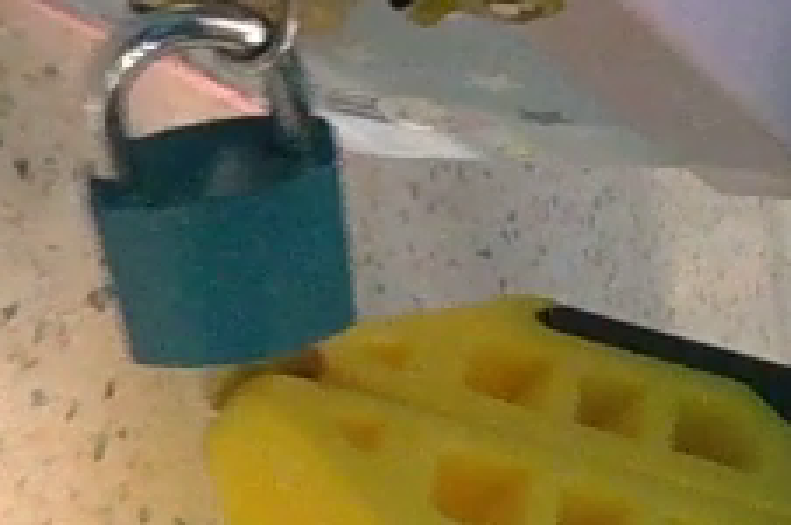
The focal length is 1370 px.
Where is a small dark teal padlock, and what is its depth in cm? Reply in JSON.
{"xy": [222, 225], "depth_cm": 13.0}
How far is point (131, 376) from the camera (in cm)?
17.3
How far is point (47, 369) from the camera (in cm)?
16.2
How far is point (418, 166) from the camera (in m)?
0.22
